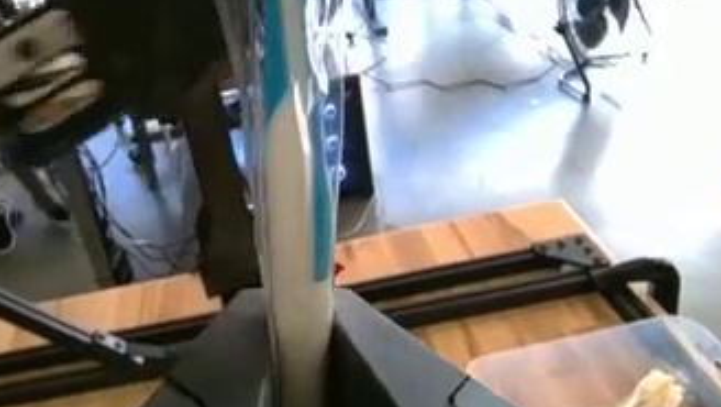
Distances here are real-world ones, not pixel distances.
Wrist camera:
the spot at <293, 331> to the spot at <379, 249> dist ... 0.80 metres
estimated depth of the spot at <293, 331> ... 0.09 metres
the spot at <717, 317> distance from lens ... 1.96 metres
the spot at <647, 133> distance to camera ... 2.84 metres
the spot at <124, 188> compared to the spot at <225, 179>, nearer ... the spot at <225, 179>
lens-to-spot at <62, 280> distance ... 2.34 metres
